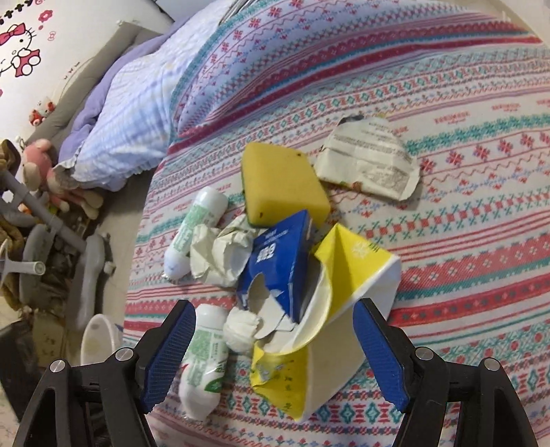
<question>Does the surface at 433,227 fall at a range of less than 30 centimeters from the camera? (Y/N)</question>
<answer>Y.</answer>
